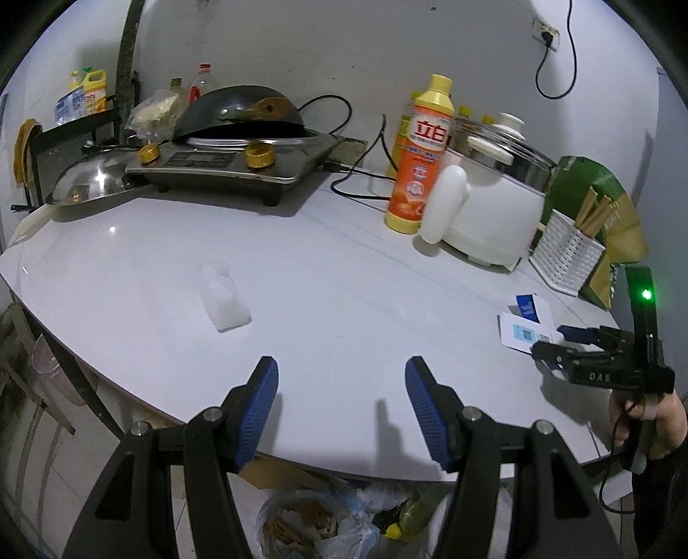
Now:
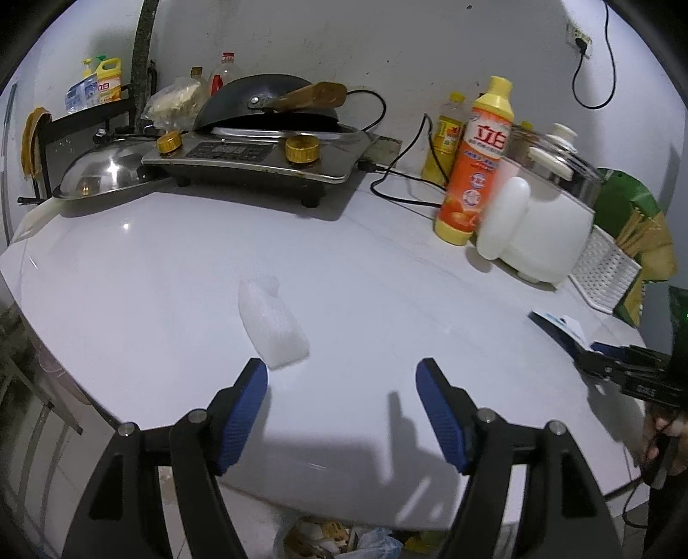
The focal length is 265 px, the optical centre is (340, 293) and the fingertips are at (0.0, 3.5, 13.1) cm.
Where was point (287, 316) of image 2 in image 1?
[232, 290]
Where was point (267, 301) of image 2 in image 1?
[216, 278]
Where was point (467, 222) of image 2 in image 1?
[413, 211]
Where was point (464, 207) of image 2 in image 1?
[408, 198]
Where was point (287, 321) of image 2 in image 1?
[230, 292]
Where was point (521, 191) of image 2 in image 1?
[458, 177]
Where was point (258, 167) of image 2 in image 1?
[223, 173]
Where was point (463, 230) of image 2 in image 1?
[410, 219]
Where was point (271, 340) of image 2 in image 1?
[217, 308]
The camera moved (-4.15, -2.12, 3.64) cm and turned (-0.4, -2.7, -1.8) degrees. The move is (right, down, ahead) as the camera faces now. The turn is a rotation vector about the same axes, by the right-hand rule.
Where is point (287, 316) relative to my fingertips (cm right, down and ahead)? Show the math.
Match in image 1: (232, 290)
Lens distortion: too large to triangulate
Estimated depth ≈ 16.4 cm
Right of the camera = (x - centre x) * depth / focal length = (287 - 340) * 16.4 / 265 = -3.3 cm
Down from the camera = (y - centre y) * depth / focal length = (316 - 293) * 16.4 / 265 = 1.4 cm
From the fingertips = (right, down, depth) - fingertips = (-3.3, 1.4, 16.4) - (0.0, 3.5, 13.1) = (-3.3, -2.1, 3.3) cm
Would closing now pinch that exact spot? no
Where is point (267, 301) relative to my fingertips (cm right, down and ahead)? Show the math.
Match in image 1: (216, 278)
Lens distortion: too large to triangulate
Estimated depth ≈ 16.3 cm
Right of the camera = (x - centre x) * depth / focal length = (267 - 340) * 16.3 / 265 = -4.5 cm
Down from the camera = (y - centre y) * depth / focal length = (301 - 293) * 16.3 / 265 = 0.5 cm
From the fingertips = (right, down, depth) - fingertips = (-4.5, 0.5, 16.3) - (0.0, 3.5, 13.1) = (-4.5, -3.0, 3.2) cm
Would closing now pinch that exact spot? no
